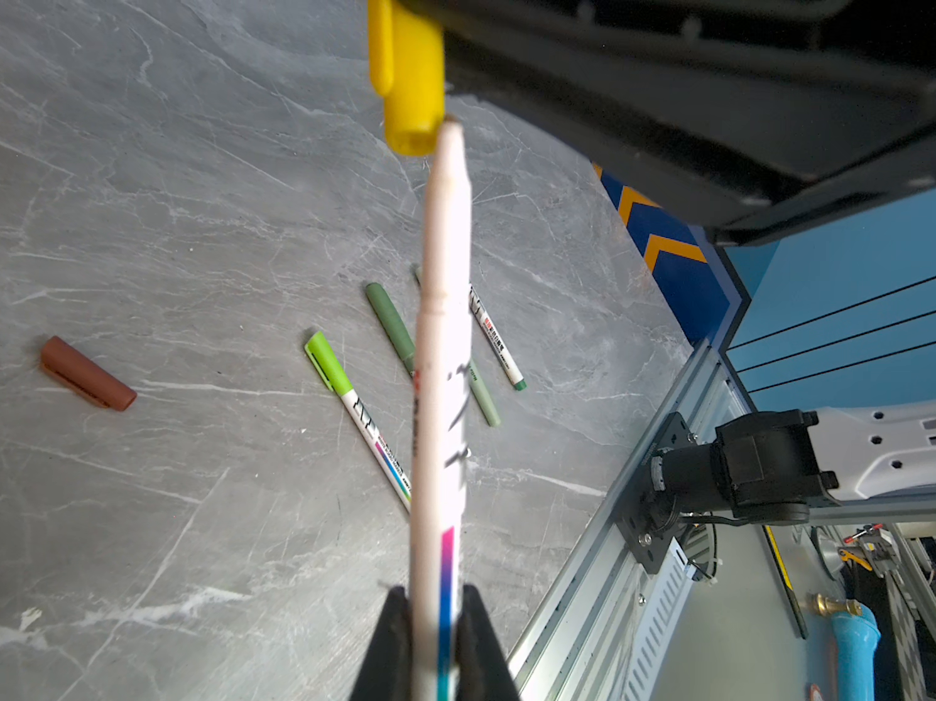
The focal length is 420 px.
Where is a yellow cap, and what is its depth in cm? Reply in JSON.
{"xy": [404, 37], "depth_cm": 7.0}
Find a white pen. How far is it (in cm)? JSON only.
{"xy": [442, 333], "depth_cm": 7.8}
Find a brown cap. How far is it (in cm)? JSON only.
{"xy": [65, 362], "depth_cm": 19.6}
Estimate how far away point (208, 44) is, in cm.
30.6
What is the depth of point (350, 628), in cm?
24.2
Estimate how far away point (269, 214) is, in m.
0.29
